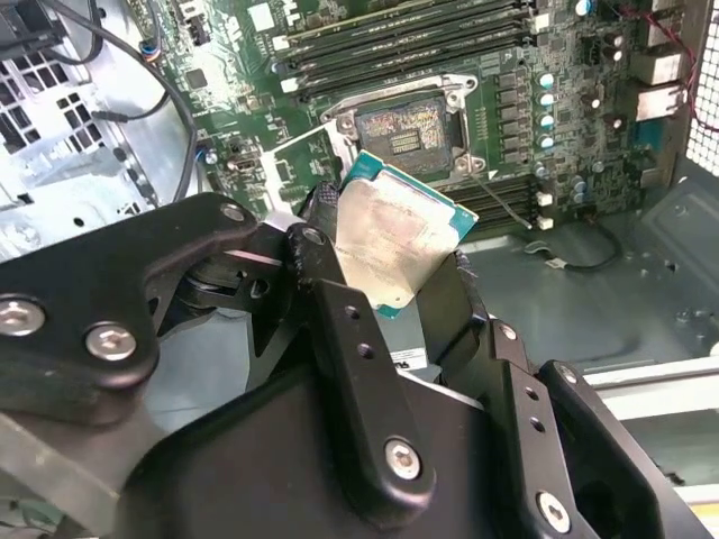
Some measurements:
Tell me if the surface at (181,419) is nearer to the camera than 0.1 m. Answer yes or no.

no

Which one is farther, camera-wise: the surface at (271,457) or the cpu cover at (400,230)?

the cpu cover at (400,230)

what depth is the surface at (384,70) at
(Unit: m)

approximately 0.274 m

What is the depth value of the surface at (284,88)? (Unit: m)

approximately 0.267 m

Along the viewing direction, how far away is the surface at (449,152)? (Unit: m)

approximately 0.303 m

How far is the surface at (599,519) from where the picture was taken? (Unit: m)

approximately 0.087 m

